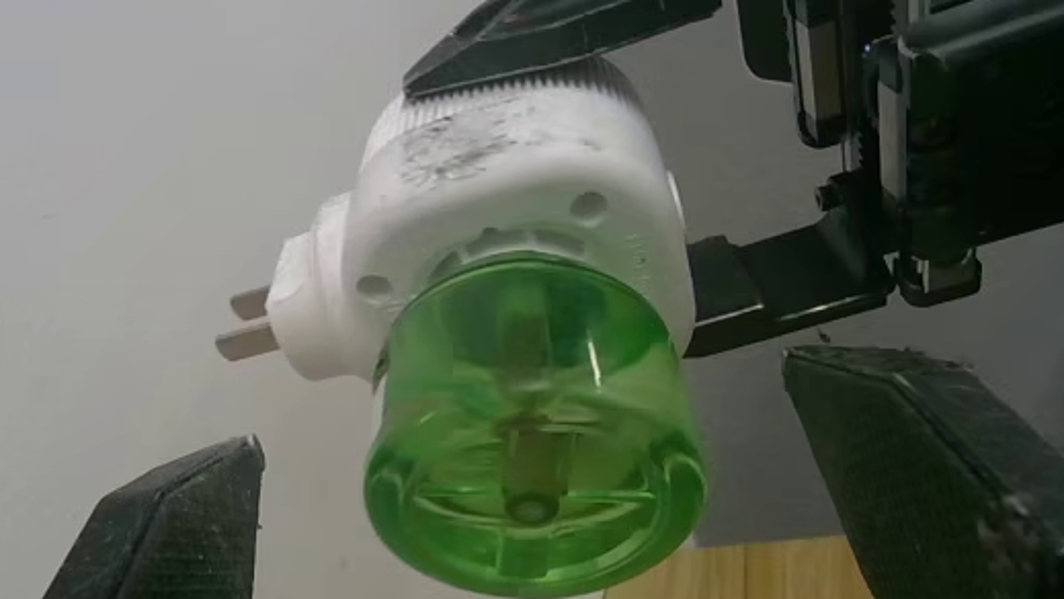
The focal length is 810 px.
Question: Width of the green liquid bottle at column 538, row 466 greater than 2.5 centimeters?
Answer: yep

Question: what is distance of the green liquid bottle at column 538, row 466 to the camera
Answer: 102 millimeters

